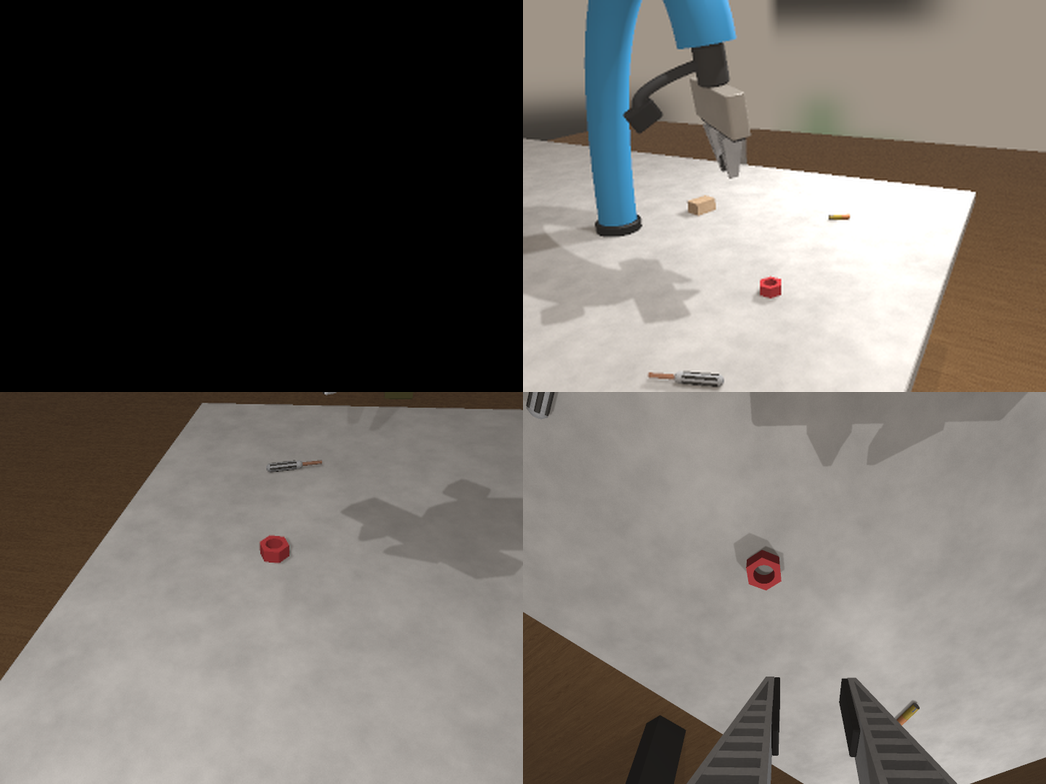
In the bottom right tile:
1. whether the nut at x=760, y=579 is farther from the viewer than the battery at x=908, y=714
No
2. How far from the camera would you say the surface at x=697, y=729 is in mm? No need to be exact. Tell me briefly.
Looks like 1678 mm.
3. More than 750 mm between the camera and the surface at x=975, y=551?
No
